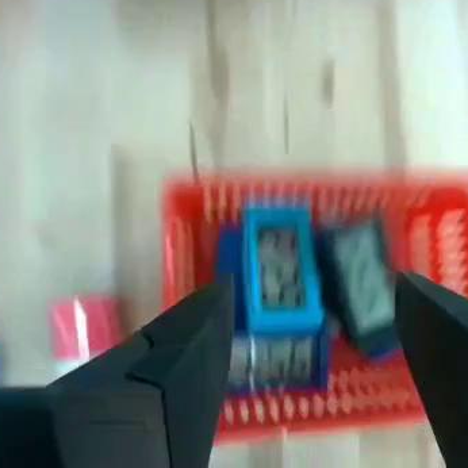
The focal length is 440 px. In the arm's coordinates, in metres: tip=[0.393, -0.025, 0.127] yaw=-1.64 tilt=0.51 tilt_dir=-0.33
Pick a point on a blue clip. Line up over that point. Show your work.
Blue clip: at (283, 282)
Going straight down, the gripper lands at: (274, 287)
Offset right in the image ~ 0.005 m
Offset up in the image ~ 0.003 m
Image right, in the arm's axes = (cos(yaw), sin(yaw)) = (cos(-1.64), sin(-1.64)) = (-0.069, -0.998)
Image up, in the arm's axes = (-sin(yaw), cos(yaw)) = (0.998, -0.069)
Move = offset right * image right + offset up * image up = 0.005 * (-0.069, -0.998) + 0.003 * (0.998, -0.069) = (0.003, -0.005) m
Target = tip + move = (0.393, -0.025) + (0.003, -0.005) = (0.396, -0.030) m
Length of the move = sqrt(0.003**2 + (-0.005)**2) = 0.006 m
Lined up already (within 0.02 m)? 0.006 < 0.02, so yes
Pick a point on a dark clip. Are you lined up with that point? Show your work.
Dark clip: at (363, 299)
Going straight down, the gripper lands at: (274, 287)
Offset right in the image ~ 0.043 m
Offset up in the image ~ -0.005 m
Image right, in the arm's axes = (cos(yaw), sin(yaw)) = (cos(-1.64), sin(-1.64)) = (-0.069, -0.998)
Image up, in the arm's axes = (-sin(yaw), cos(yaw)) = (0.998, -0.069)
Move = offset right * image right + offset up * image up = 0.043 * (-0.069, -0.998) + (-0.005) * (0.998, -0.069) = (-0.008, -0.043) m
Target = tip + move = (0.393, -0.025) + (-0.008, -0.043) = (0.385, -0.068) m
Length of the move = sqrt((-0.008)**2 + (-0.043)**2) = 0.044 m
Lined up (within 0.02 m)? 0.044 >= 0.02, so no
